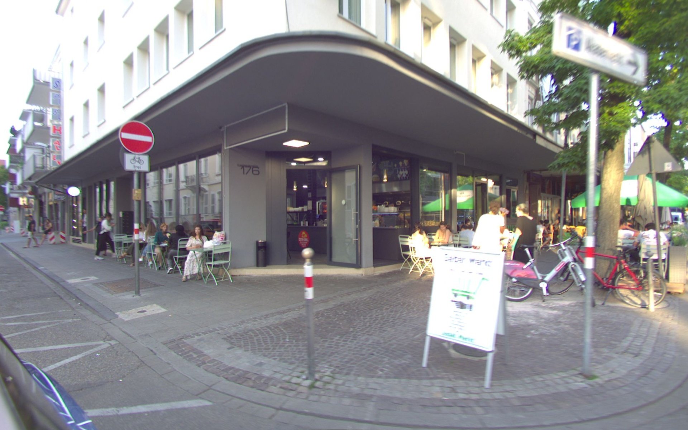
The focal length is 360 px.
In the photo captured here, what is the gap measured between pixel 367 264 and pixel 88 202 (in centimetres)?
1694

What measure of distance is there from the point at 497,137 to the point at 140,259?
1071 centimetres

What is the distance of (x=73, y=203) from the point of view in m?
21.1

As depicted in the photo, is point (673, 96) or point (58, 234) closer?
point (673, 96)

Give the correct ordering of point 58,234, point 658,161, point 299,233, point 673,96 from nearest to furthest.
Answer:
point 673,96
point 658,161
point 299,233
point 58,234

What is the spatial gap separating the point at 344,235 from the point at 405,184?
3.62 metres

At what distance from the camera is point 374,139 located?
28.0ft

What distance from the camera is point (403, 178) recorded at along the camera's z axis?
450 inches

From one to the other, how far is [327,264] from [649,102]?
274 inches

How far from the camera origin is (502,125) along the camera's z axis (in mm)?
8551

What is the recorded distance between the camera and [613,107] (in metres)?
6.28

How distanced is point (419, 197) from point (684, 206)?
1100cm

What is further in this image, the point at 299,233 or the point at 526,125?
the point at 299,233

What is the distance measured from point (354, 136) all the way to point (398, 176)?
3.92m

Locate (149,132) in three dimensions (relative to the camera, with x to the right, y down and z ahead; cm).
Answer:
(-362, -152, 686)

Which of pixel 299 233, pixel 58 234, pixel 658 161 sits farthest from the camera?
pixel 58 234

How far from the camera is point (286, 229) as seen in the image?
892 cm

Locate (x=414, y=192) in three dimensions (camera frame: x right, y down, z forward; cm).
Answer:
(255, -71, 1209)

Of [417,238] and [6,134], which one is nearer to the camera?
[417,238]

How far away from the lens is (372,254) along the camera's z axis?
8.35 metres

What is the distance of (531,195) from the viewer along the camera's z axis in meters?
18.1

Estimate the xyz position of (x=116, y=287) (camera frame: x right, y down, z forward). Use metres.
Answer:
(-4.74, 1.53, 7.65)

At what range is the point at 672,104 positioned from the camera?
5.71 m
